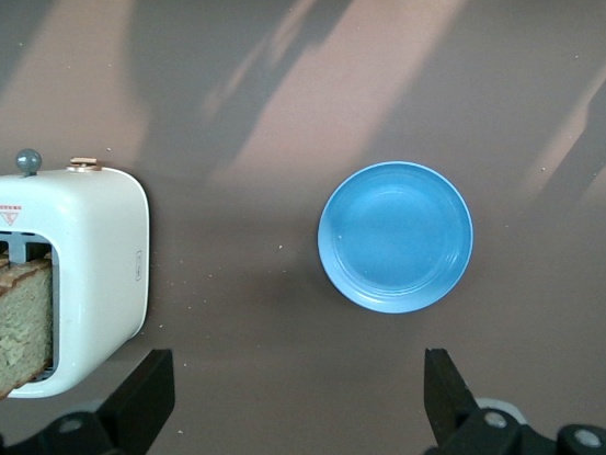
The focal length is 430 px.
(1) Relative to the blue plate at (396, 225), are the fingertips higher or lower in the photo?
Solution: lower
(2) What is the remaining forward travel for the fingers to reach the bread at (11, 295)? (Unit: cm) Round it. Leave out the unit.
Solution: 20
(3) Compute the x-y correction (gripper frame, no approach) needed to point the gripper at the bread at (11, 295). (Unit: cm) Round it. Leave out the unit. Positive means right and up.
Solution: -27, -4
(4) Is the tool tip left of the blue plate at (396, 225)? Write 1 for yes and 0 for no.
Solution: 1
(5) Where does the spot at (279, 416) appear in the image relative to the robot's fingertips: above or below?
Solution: below
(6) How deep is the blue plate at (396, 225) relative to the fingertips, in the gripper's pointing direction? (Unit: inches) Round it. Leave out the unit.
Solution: 16
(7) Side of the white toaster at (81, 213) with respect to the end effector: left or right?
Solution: left
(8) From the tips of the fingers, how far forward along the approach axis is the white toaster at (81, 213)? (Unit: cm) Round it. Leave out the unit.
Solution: 25
